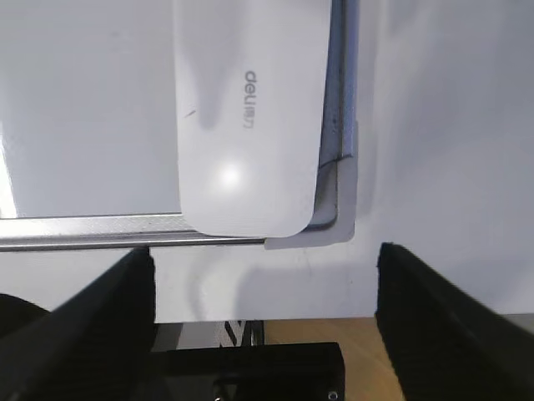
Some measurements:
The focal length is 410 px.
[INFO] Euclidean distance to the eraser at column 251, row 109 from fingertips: 7.8 cm
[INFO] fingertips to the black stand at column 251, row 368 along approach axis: 9.9 cm
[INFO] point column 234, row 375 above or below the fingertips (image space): below
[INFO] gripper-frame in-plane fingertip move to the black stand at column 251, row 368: 0.8 cm to the left and 15.0 cm down
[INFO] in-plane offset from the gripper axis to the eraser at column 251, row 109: 0.4 cm to the left and 3.1 cm up
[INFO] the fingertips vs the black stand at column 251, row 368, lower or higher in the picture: higher
